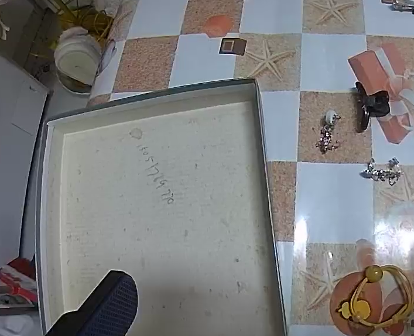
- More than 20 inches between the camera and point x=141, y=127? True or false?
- false
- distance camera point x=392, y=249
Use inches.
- Roughly 9.8 inches from the viewpoint.
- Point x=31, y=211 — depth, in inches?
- Roughly 40.6 inches from the viewpoint.
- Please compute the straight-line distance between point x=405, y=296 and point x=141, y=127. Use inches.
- The distance is about 10.7 inches.
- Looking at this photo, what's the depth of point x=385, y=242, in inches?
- The camera is 10.0 inches from point x=385, y=242.
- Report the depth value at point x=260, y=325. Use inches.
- Somewhere near 10.3 inches.
